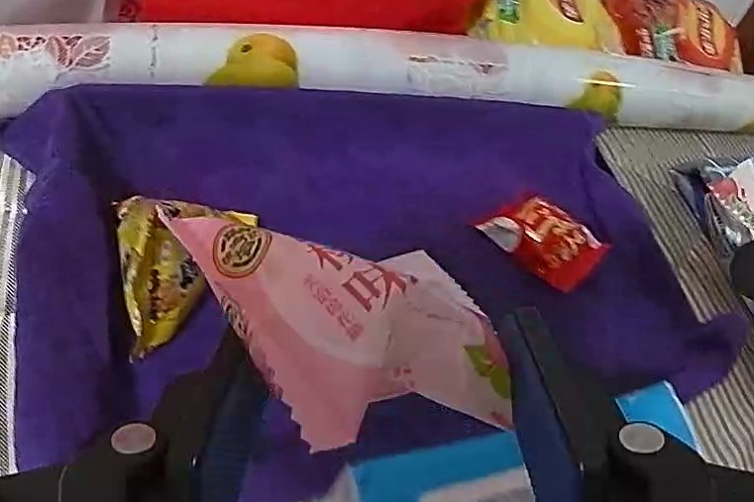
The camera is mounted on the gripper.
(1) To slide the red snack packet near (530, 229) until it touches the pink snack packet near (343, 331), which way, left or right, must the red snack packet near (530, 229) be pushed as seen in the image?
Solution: left
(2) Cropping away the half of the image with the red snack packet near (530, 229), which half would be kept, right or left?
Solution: left
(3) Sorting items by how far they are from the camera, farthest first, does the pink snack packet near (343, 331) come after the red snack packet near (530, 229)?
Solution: yes
